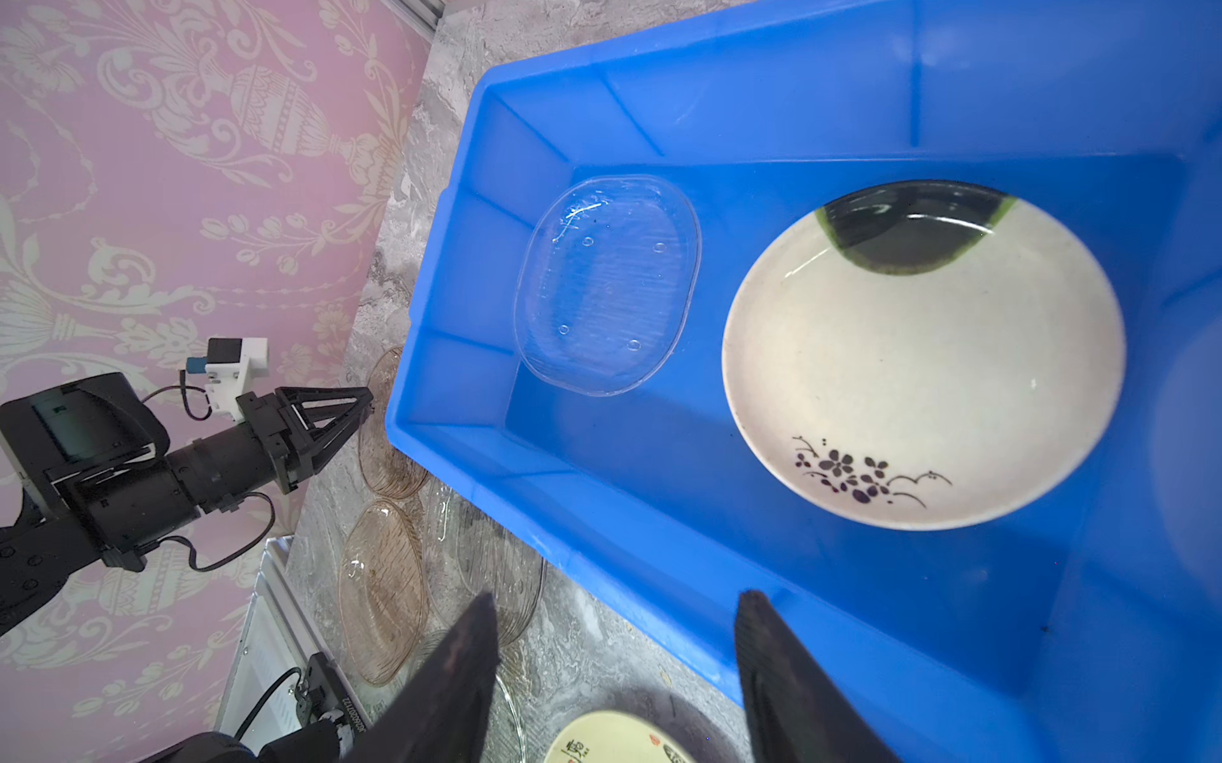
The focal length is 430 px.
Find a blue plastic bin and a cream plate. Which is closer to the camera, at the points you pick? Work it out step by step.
Blue plastic bin: pixel (1025, 637), depth: about 17.2 cm
Cream plate: pixel (923, 348), depth: about 20.1 cm
Comparison: 17.2 < 20.1
Closer: blue plastic bin
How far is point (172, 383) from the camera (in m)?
0.50
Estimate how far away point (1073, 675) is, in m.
0.15
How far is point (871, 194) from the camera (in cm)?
21.1
